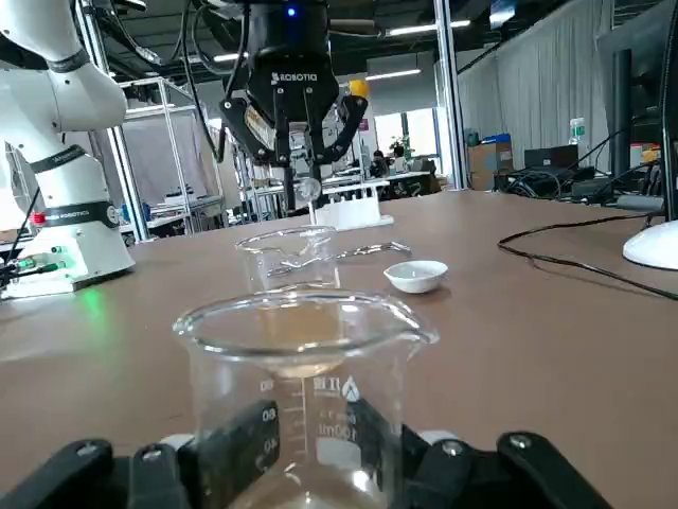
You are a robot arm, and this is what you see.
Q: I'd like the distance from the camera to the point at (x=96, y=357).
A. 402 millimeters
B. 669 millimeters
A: A
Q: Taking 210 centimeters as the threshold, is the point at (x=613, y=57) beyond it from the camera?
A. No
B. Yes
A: A
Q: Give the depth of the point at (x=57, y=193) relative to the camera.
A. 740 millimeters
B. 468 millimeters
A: A
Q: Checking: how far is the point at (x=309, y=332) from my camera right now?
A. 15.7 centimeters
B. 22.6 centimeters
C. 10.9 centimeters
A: A
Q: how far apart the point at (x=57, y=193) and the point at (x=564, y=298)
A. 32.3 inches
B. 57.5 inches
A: A
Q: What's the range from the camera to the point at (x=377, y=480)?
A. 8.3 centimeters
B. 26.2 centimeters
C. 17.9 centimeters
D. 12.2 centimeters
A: A
